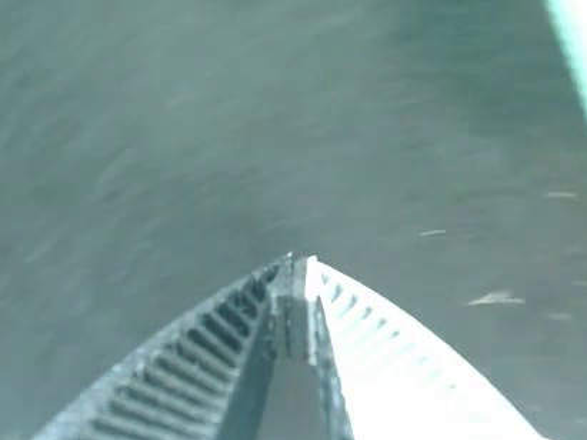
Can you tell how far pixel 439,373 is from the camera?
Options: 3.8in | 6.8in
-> 3.8in
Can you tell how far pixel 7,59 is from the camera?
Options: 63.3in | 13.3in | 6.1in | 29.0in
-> 6.1in
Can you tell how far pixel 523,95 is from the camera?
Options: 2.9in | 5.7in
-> 5.7in
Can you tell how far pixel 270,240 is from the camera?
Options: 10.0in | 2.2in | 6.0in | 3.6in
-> 6.0in
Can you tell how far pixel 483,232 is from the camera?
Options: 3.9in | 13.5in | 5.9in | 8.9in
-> 5.9in
